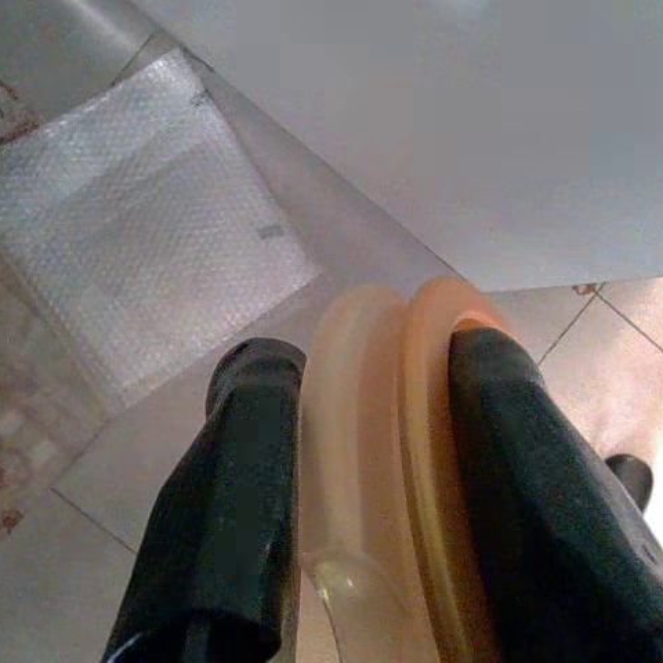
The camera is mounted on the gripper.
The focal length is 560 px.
(1) Hey, how wide's the bubble-wrap sheet seen at (133,213)?
Solution: 260 mm.
(2) At what distance from the camera does the bubble-wrap sheet seen at (133,213) appear?
Solution: 580 mm.
